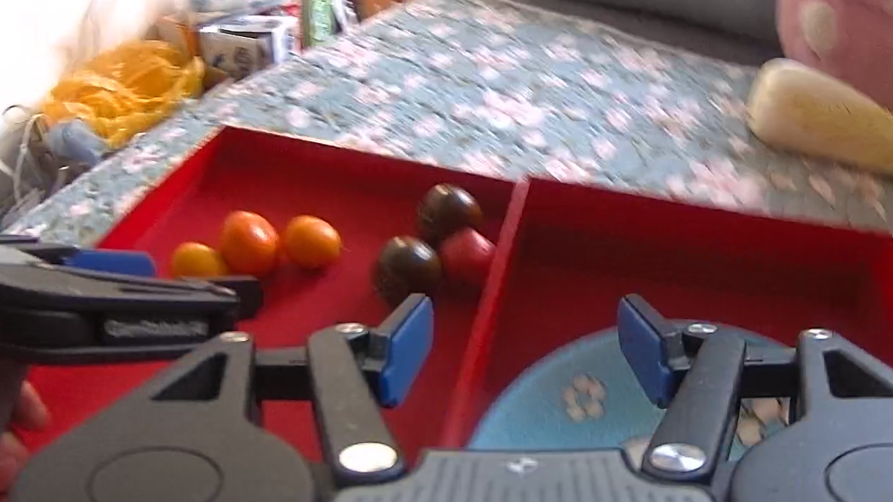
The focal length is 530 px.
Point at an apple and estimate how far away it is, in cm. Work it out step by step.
Location: (466, 254)
Endpoints: (455, 283), (474, 229)
Size in the image = √((474 − 455)² + (283 − 229)²) = 57 px
Real size ≈ 3.3 cm
Distance from the camera = focal length × real size ÷ size in the image = 530 × 3.3 ÷ 57 = 30.7 cm
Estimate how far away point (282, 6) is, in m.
1.216
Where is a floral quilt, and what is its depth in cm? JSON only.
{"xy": [463, 77], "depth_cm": 52.6}
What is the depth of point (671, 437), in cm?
6.1
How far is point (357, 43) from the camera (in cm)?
57.1
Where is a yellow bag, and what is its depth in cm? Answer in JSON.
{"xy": [134, 84], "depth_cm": 95.6}
